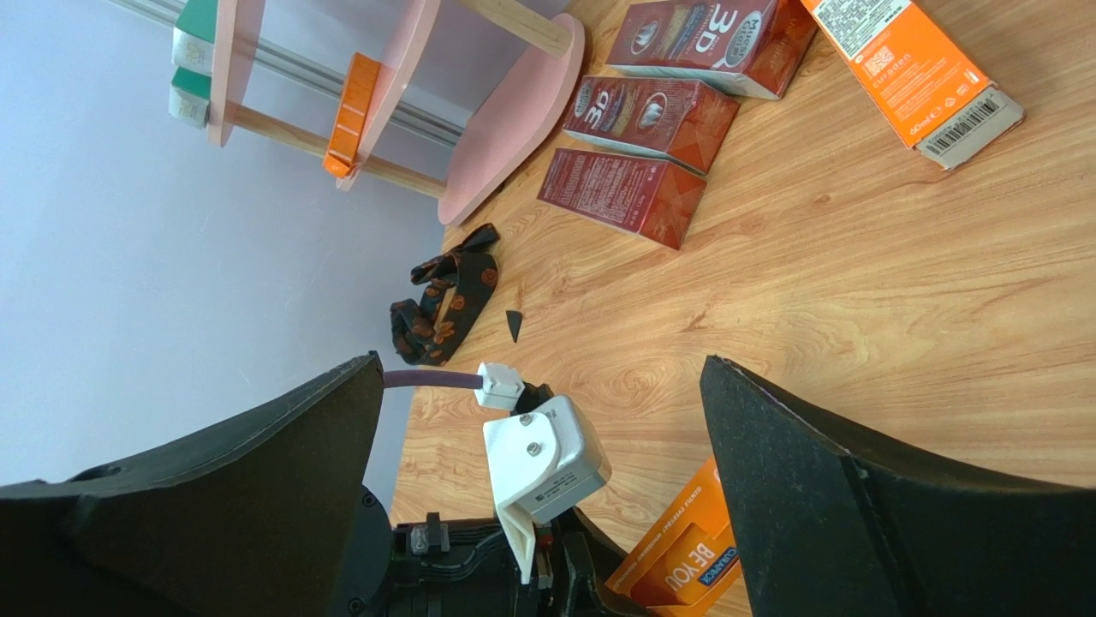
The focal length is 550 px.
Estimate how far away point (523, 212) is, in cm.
68.6
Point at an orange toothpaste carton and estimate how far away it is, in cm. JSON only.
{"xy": [945, 105], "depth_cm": 23.6}
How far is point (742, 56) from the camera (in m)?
0.35
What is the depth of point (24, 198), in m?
0.72
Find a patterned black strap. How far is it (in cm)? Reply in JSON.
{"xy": [462, 268], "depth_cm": 67.6}
